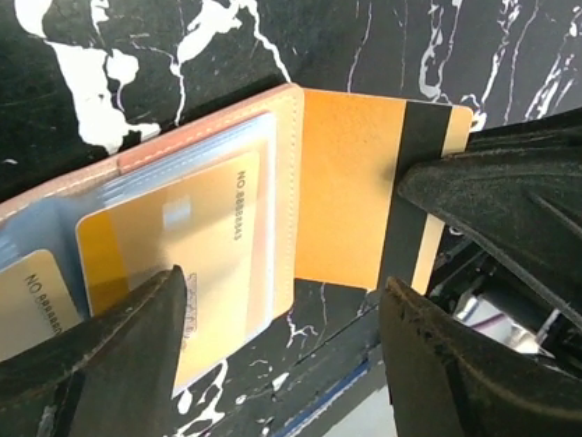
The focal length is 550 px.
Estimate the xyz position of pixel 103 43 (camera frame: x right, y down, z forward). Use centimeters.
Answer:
(-3.9, -3.7, 11.4)

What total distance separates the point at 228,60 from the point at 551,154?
0.090 metres

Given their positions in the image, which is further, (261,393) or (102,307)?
(261,393)

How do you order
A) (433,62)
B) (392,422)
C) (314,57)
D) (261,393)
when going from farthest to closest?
(392,422)
(261,393)
(433,62)
(314,57)

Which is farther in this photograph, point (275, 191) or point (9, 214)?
point (275, 191)

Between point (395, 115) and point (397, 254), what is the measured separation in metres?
0.055

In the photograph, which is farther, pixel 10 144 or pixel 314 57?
pixel 314 57

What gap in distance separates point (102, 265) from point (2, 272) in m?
0.023

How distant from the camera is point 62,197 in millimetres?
121

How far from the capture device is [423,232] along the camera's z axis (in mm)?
184

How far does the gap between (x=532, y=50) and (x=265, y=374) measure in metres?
0.209

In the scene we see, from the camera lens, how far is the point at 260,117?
0.484 ft

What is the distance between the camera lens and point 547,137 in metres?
0.155

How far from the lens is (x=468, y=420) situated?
76 millimetres

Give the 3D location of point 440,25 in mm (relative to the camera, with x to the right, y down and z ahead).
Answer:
(55, -71, 201)

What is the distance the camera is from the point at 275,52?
0.491ft

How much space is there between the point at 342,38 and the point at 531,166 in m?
0.067

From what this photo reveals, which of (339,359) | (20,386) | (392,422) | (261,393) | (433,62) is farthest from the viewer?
(392,422)

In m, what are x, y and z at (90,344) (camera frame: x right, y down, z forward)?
(-0.034, 0.021, 0.092)

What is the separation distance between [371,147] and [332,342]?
0.167 meters

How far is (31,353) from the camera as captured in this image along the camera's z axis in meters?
0.088

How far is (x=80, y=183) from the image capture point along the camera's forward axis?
0.123m

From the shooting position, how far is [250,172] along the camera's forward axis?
154 millimetres
